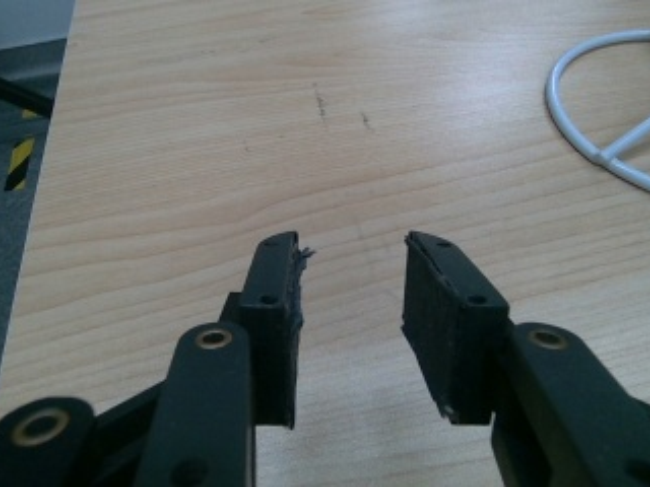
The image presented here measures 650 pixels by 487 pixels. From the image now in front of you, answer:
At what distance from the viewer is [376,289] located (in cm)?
17.4

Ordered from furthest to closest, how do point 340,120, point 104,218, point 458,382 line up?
point 340,120 > point 104,218 > point 458,382

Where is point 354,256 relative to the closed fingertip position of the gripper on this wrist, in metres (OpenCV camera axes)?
(0.007, 0.003, 0.071)

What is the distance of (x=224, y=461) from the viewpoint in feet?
0.16

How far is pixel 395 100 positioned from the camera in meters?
0.24

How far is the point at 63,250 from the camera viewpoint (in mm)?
189

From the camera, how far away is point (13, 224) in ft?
3.24

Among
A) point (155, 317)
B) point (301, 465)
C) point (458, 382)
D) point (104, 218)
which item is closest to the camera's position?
point (458, 382)

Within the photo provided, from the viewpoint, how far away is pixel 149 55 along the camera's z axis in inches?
10.73

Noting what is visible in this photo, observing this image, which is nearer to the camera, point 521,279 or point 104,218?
point 521,279

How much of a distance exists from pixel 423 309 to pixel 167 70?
0.24 m

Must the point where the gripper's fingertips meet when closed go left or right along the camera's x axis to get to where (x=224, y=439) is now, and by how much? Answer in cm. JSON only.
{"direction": "left", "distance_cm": 1.7}

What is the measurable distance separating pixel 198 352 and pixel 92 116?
0.22 m

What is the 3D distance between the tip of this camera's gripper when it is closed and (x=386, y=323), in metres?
0.06

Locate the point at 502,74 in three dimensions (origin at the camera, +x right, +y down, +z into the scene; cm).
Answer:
(9.9, -9.5, 24.9)

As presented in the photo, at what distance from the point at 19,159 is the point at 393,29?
1.19 meters

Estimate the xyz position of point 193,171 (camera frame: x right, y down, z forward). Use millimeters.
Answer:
(-64, -35, 214)

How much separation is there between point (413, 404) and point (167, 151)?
168mm

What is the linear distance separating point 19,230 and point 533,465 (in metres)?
1.17

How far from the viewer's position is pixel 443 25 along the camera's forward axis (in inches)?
11.02

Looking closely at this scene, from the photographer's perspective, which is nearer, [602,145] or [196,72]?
[602,145]

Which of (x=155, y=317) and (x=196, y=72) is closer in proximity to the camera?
(x=155, y=317)

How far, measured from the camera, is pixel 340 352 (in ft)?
0.52

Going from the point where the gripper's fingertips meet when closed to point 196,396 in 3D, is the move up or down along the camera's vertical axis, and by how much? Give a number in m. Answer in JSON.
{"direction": "down", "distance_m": 0.018}

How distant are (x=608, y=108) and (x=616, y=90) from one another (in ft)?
0.06

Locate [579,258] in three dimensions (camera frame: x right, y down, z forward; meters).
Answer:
(0.101, 0.006, 0.179)

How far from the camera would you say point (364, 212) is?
0.643 feet
